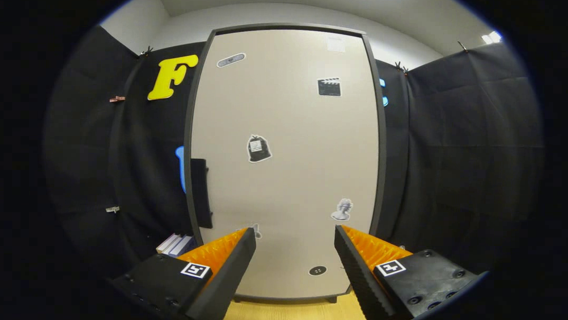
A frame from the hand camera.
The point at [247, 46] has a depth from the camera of 28.3 cm.
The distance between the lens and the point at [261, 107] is 29.1 cm.
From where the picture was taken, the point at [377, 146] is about 28.8 cm away.
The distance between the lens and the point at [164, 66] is 67.3 cm.
